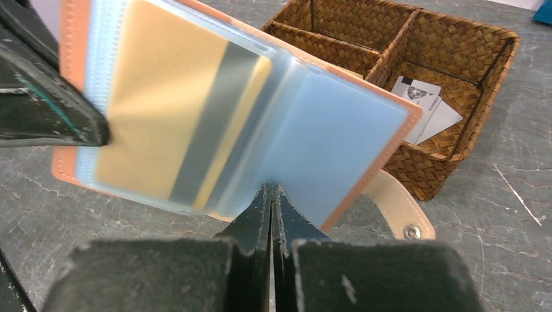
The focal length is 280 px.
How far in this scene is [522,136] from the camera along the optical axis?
311 millimetres

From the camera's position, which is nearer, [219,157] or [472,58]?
[219,157]

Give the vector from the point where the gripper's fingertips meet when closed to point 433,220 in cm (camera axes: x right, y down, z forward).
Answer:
(16.0, 4.7, 12.8)

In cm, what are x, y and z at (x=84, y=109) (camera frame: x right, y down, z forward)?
(-7.8, -2.0, 11.5)

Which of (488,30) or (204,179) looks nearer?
(204,179)

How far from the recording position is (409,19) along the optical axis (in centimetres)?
32.0

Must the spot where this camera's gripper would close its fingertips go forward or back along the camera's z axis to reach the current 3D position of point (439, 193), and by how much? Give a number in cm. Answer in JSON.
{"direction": "forward", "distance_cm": 14.2}

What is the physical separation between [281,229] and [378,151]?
0.074 meters

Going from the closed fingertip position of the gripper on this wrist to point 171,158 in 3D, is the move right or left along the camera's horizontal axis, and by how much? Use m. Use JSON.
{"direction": "left", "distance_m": 0.045}

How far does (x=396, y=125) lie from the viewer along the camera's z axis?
0.128 metres

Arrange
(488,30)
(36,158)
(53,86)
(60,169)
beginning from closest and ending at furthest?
(53,86)
(60,169)
(488,30)
(36,158)

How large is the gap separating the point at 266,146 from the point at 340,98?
3.9 centimetres

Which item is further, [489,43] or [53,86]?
[489,43]

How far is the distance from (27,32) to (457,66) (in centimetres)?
41.4

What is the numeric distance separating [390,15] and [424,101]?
117 mm

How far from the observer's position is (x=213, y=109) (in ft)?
0.380

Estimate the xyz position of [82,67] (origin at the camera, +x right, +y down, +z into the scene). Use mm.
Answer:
(-77, -36, 112)

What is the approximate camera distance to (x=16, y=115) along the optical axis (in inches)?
4.82

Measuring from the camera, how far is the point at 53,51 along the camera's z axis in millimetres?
124

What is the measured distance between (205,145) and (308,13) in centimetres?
36.5

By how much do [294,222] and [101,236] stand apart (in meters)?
0.312

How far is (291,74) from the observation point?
114 millimetres

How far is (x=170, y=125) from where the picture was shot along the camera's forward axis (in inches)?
4.65

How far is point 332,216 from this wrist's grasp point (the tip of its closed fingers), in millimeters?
37

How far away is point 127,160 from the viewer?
12.7 cm

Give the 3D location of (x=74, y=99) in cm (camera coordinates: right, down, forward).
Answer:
(-8.2, -2.4, 11.4)

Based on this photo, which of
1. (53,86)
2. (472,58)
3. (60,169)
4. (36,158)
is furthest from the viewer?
(36,158)
